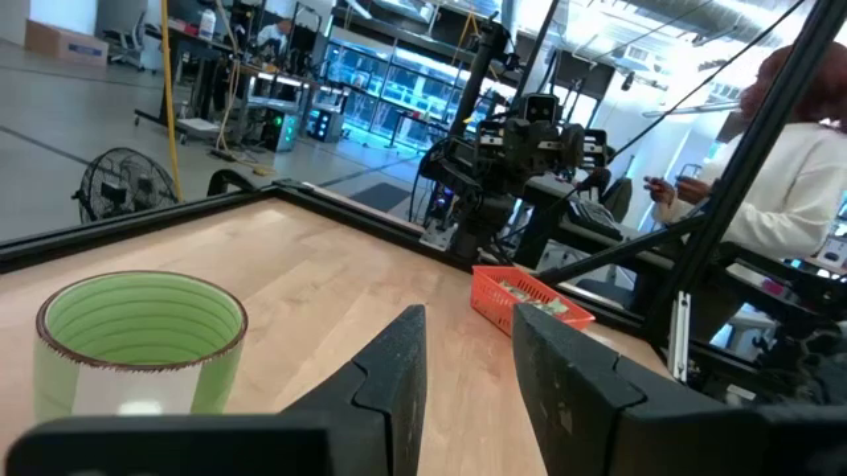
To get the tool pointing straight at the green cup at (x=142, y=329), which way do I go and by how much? 6.8 inches to the left and 2.9 inches down
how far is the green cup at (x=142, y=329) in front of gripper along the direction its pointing 4.4 inches
